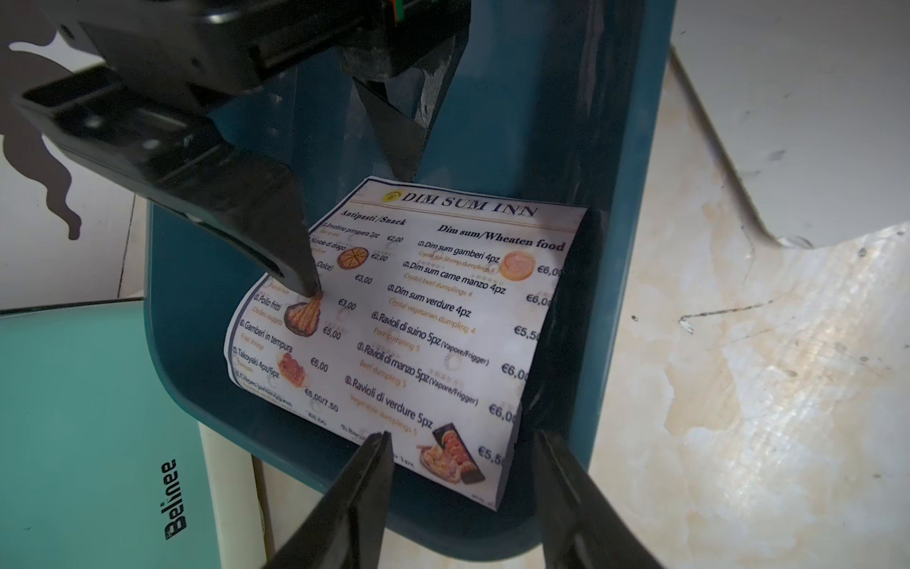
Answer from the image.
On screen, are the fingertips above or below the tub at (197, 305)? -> below
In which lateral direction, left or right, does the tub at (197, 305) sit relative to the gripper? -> left
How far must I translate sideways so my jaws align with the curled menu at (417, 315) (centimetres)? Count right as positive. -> -1.6
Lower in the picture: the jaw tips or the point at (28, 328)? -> the jaw tips
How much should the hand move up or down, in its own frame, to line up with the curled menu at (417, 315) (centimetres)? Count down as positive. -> -1.7
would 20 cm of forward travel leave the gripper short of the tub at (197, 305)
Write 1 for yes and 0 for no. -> 0
